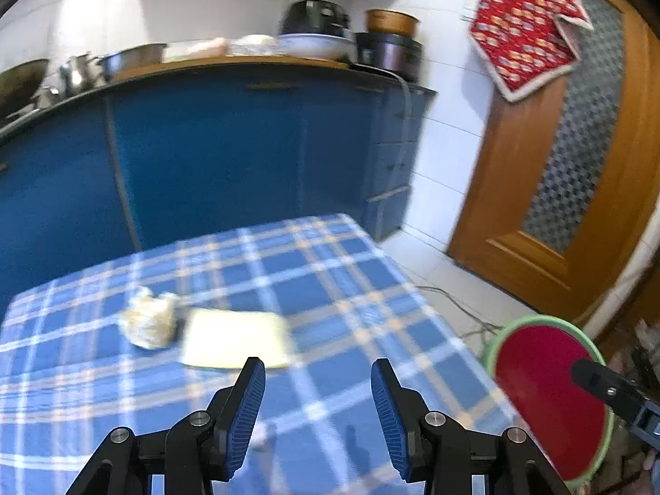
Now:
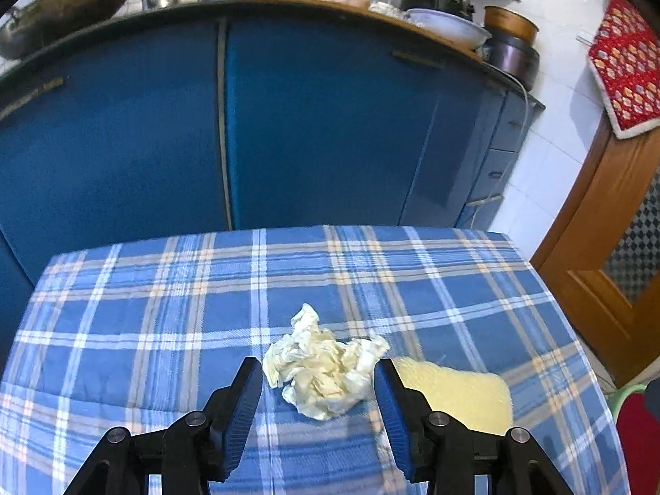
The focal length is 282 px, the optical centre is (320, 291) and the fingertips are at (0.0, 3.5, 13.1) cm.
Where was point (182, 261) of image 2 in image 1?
[92, 281]
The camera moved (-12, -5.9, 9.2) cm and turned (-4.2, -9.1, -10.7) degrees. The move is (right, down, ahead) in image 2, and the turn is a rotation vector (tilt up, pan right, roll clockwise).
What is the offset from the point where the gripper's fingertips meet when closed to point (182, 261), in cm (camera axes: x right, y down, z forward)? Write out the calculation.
Same point in image 1: (92, 281)
Lens distortion: too large to triangulate
Depth by eye ≈ 22.2 cm
Right of the camera ≈ -11.9 cm
Down from the camera ≈ -2.6 cm
From the fingertips = (right, down, depth) - fingertips = (-11.9, -2.6, 22.2) - (0.0, 3.5, 13.1) = (-11.9, -6.1, 9.1) cm
Between the fingers? no
